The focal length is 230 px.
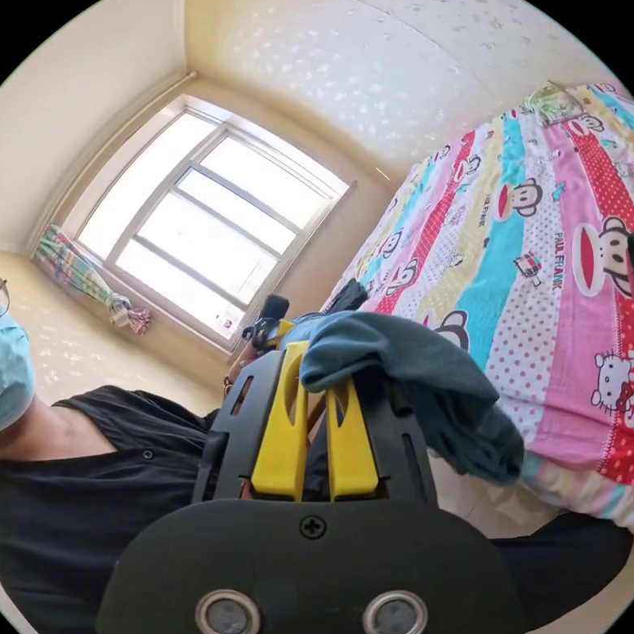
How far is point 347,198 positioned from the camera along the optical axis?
1755 millimetres

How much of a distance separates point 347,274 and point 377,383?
118.4cm

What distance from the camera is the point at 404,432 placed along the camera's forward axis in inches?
2.65

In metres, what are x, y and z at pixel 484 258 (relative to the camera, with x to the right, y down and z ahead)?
(0.394, -0.150, 0.457)

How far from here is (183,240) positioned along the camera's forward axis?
5.253ft

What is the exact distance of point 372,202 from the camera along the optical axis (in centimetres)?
179.7

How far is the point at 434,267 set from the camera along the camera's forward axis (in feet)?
2.015

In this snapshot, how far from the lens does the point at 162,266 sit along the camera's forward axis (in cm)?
155.4

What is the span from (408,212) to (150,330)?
1.746m

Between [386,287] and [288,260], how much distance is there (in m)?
1.035

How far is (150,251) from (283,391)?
203.5 centimetres

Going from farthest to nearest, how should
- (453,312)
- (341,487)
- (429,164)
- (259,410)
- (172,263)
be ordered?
(172,263), (429,164), (453,312), (259,410), (341,487)

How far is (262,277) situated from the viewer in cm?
176.4

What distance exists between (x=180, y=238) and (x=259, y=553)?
2.016m

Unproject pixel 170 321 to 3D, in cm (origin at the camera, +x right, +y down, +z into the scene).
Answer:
(-101.6, 0.3, 140.5)

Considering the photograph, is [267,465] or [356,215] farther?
[356,215]

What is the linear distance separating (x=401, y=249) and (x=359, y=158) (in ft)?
4.464

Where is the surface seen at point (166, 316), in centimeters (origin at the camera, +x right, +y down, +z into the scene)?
(-104.5, -3.3, 139.7)

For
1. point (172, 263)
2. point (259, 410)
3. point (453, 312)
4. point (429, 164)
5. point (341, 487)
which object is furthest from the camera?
point (172, 263)

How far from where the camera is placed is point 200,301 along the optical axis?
63.92 inches

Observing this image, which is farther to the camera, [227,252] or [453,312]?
[227,252]

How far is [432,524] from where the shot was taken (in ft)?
0.119

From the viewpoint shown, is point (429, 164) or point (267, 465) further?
point (429, 164)
